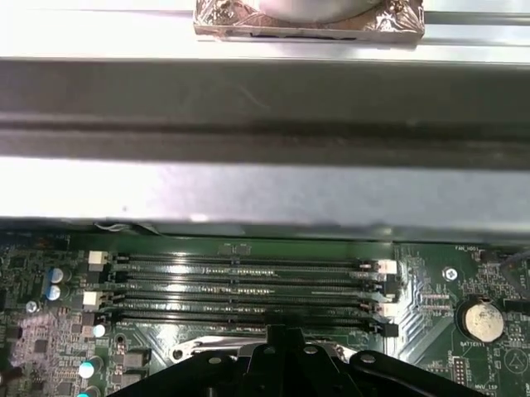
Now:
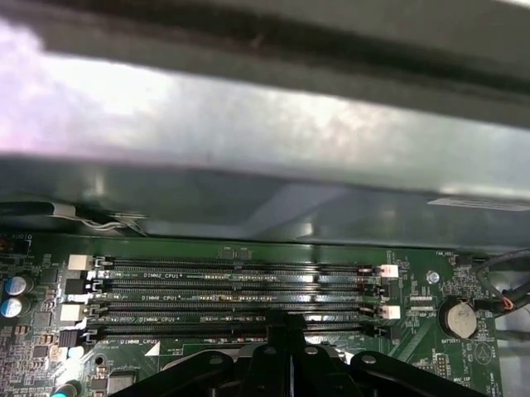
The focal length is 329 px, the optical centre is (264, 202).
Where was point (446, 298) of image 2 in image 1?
[468, 297]
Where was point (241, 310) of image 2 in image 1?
[239, 302]
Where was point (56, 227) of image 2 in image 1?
[83, 229]
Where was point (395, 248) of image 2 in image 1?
[404, 243]
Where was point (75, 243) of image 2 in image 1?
[103, 241]
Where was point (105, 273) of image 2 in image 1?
[123, 266]
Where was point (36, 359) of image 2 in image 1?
[74, 334]
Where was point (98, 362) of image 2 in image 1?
[119, 340]
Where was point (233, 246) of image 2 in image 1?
[233, 243]
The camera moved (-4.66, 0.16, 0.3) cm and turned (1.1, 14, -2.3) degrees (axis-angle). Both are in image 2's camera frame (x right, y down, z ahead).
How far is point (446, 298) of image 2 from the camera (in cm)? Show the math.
Match in image 1: (468, 297)
Lens distortion: small
With the camera's turn undone = (468, 297) rotated by (-1.1, -14, 2.3) degrees = (367, 299)
Disparity in x = 367 - 446 = -79 px
Pixels from centre = 367 - 264 = 103 px
Depth = (focal length * move right - pixels from centre * move ahead) / disparity = (329 * (-4.66) - 103 * 0.3) / (-79) = (-1533.14 - 30.9) / (-79) = -1564.04 / (-79) = 19.8 cm
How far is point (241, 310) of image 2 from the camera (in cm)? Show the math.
Match in image 1: (239, 302)
Lens distortion: small
With the camera's turn undone = (239, 302) rotated by (-1.1, -14, 2.3) degrees = (150, 312)
Disparity in x = 150 - 241 = -91 px
Pixels from centre = 150 - 264 = -114 px
Depth = (focal length * move right - pixels from centre * move ahead) / disparity = (329 * (-4.66) - (-114) * 0.3) / (-91) = (-1533.14 - (-34.2)) / (-91) = -1498.94 / (-91) = 16.5 cm
